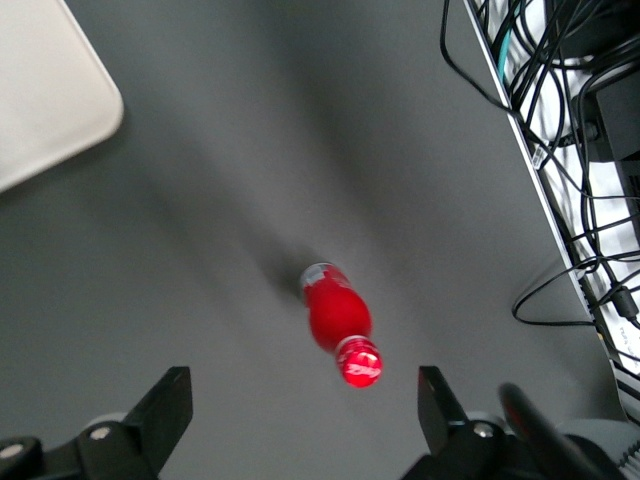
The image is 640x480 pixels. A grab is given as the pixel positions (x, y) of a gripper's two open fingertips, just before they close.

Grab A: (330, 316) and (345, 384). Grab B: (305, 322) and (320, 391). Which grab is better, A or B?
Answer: A

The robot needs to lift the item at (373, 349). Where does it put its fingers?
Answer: [[319, 364], [382, 329]]

